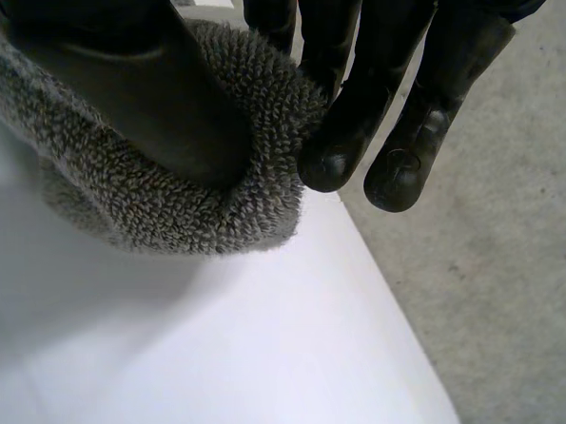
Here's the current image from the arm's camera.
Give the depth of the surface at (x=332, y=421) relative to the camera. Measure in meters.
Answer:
0.32
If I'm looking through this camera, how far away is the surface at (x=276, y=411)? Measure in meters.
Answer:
0.27
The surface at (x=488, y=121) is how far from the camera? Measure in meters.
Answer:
0.54
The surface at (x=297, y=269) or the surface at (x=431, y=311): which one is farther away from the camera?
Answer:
surface at (x=431, y=311)
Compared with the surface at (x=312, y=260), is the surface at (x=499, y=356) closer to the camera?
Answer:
No
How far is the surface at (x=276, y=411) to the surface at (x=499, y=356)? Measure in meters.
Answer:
0.47
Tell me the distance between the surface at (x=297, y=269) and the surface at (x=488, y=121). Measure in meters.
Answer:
0.37
